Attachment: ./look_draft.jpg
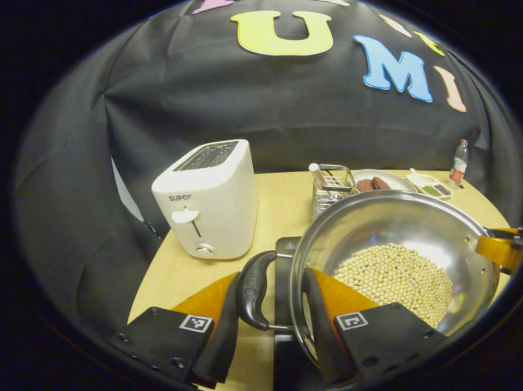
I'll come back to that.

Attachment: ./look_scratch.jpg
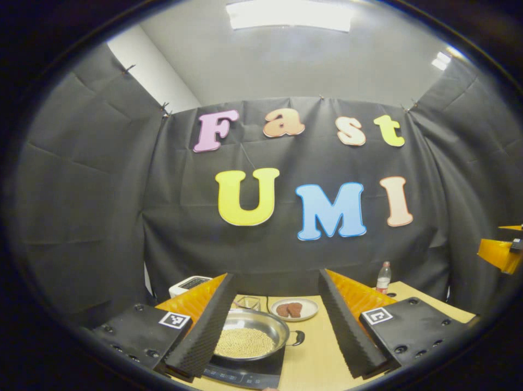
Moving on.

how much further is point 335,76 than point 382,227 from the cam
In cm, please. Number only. 81.8
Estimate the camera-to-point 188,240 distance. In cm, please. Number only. 89.6
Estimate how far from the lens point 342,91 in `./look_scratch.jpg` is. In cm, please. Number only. 182.6
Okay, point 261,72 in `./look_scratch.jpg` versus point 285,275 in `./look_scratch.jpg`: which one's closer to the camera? point 285,275 in `./look_scratch.jpg`
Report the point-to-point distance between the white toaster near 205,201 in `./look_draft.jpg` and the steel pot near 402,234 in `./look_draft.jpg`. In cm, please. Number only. 29.5
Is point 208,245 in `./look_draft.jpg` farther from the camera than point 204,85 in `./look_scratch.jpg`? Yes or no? No
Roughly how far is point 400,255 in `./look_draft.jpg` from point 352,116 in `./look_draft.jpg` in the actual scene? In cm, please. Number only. 49.1
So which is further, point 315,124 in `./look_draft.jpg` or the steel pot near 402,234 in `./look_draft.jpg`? point 315,124 in `./look_draft.jpg`
